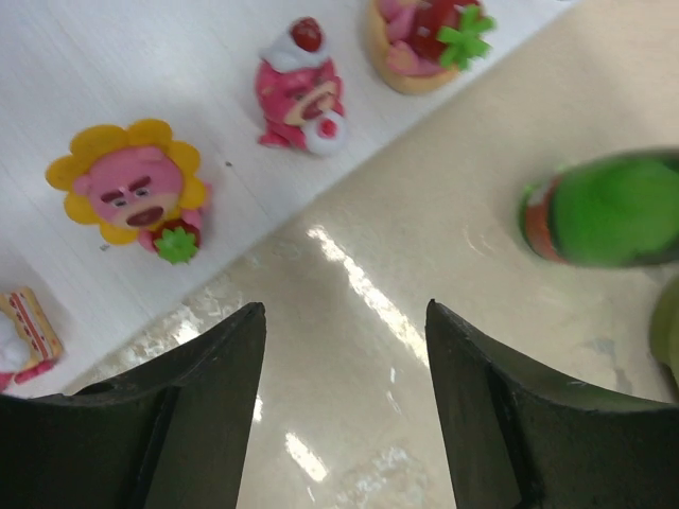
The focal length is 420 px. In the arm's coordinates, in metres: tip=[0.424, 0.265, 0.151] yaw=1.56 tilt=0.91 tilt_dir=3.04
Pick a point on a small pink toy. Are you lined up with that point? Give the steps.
Small pink toy: at (298, 85)
Spot straight below the gripper: (321, 293)
Gap right in the picture ≈ -0.017 m
Gap up in the picture ≈ 0.088 m
Picture right, in the arm's axes = (cos(yaw), sin(yaw)) = (cos(1.56), sin(1.56)) = (0.011, 1.000)
Picture up, in the arm's axes = (-sin(yaw), cos(yaw)) = (-1.000, 0.011)
Move = gap right × picture right + gap up × picture up = -0.017 × (0.011, 1.000) + 0.088 × (-1.000, 0.011) = (-0.088, -0.016) m
New position = tip + move = (0.424, 0.265) + (-0.088, -0.016) = (0.336, 0.249) m
Length of the move = √((-0.088)² + (-0.016)²) = 0.089 m
Lined up (within 0.02 m)? 0.089 ≥ 0.02, so no
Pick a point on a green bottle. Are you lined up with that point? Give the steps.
Green bottle: at (607, 212)
Spot straight below the gripper: (321, 293)
Gap right in the picture ≈ 0.144 m
Gap up in the picture ≈ 0.047 m
Picture right, in the arm's axes = (cos(yaw), sin(yaw)) = (cos(1.56), sin(1.56)) = (0.011, 1.000)
Picture up, in the arm's axes = (-sin(yaw), cos(yaw)) = (-1.000, 0.011)
Move = gap right × picture right + gap up × picture up = 0.144 × (0.011, 1.000) + 0.047 × (-1.000, 0.011) = (-0.045, 0.145) m
New position = tip + move = (0.424, 0.265) + (-0.045, 0.145) = (0.379, 0.410) m
Length of the move = √((-0.045)² + 0.145²) = 0.152 m
Lined up (within 0.02 m)? 0.152 ≥ 0.02, so no
